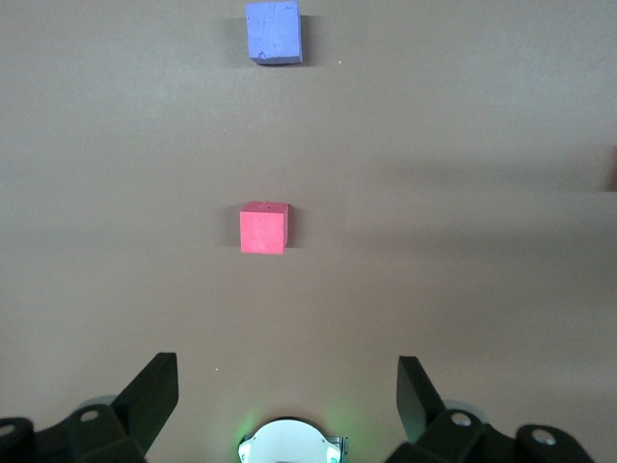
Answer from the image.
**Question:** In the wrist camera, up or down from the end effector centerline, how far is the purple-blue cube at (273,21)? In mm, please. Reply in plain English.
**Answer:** It's 287 mm up.

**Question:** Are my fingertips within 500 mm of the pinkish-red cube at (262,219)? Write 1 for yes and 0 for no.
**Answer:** 1

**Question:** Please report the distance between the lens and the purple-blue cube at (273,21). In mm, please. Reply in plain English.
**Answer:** 432 mm.

